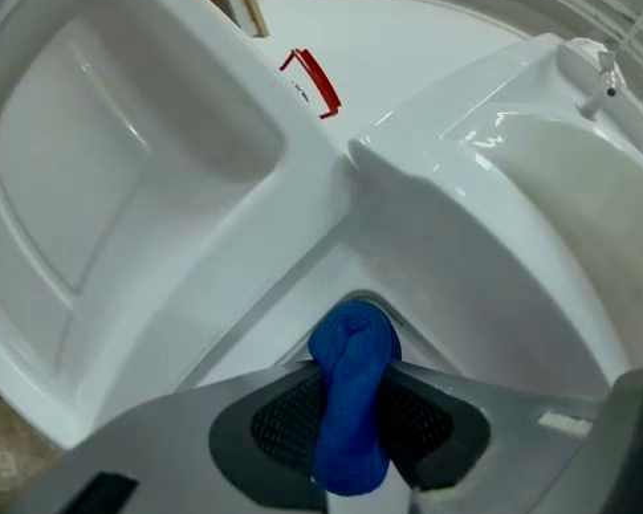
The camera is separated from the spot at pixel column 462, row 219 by 54 mm.
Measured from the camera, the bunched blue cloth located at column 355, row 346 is 95 mm away.
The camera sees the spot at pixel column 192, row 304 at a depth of 77 mm.
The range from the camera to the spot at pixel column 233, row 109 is 72 mm.
